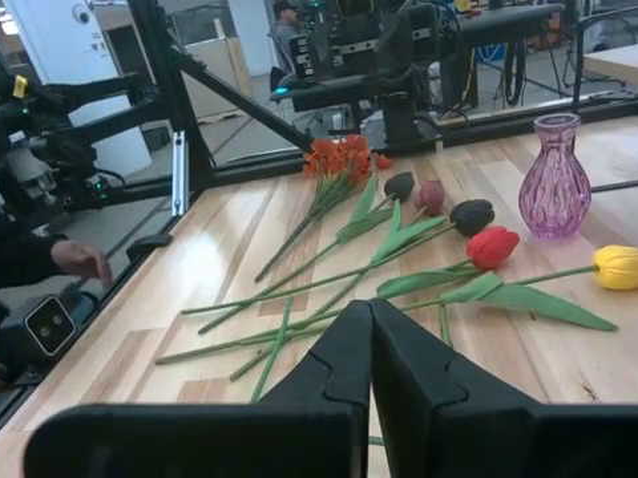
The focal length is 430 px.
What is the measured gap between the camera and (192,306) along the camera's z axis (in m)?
0.439

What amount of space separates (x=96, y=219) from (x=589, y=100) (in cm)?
88.4

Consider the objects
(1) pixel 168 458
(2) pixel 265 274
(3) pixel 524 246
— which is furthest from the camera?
(2) pixel 265 274

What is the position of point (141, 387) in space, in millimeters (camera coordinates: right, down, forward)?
(-142, 119, 346)

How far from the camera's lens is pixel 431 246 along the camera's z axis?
44.2cm

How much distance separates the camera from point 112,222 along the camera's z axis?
2.476 ft

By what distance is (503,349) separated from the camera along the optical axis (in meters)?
0.300

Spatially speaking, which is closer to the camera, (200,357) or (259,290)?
(200,357)

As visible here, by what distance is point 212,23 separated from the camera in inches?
163.30

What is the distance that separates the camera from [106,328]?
1.425 ft

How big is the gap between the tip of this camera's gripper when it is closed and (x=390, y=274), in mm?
310

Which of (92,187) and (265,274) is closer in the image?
(265,274)

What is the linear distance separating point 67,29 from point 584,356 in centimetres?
420.5

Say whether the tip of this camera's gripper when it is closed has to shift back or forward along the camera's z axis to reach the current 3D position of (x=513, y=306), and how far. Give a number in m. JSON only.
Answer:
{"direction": "forward", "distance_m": 0.215}

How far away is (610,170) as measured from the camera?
0.511m

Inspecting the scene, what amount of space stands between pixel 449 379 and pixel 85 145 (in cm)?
86.2

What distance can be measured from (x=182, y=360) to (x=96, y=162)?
2.151 ft

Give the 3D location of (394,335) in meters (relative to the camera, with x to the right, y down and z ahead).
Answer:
(0.014, 0.018, 0.083)

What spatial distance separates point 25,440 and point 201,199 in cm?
46.4

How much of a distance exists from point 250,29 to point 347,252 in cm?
430.2

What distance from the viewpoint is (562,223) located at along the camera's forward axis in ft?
1.272

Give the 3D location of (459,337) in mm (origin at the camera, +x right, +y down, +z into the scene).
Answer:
(105, 74, 319)

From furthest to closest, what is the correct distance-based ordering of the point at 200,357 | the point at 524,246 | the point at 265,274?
the point at 265,274 → the point at 524,246 → the point at 200,357

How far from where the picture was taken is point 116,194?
0.822 metres

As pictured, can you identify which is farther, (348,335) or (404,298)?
(404,298)

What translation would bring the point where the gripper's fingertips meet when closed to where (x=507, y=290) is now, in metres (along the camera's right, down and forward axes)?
(0.132, 0.020, 0.218)

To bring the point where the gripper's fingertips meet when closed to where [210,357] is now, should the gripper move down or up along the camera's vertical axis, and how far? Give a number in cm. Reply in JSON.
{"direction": "down", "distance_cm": 8.0}
